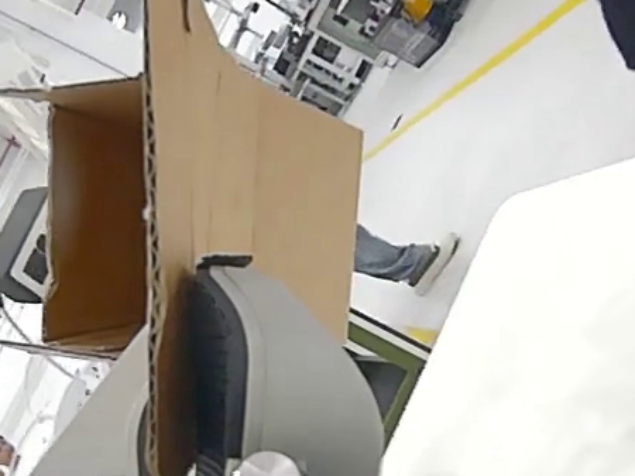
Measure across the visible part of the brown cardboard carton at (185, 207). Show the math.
True size ≈ 10.2 cm
Endpoints: (58, 343), (289, 98)
Size in the image = √((289 − 58)² + (343 − 98)²) = 337 px
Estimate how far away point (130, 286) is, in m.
0.218
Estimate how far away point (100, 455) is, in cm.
9.8
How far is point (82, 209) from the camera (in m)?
0.210
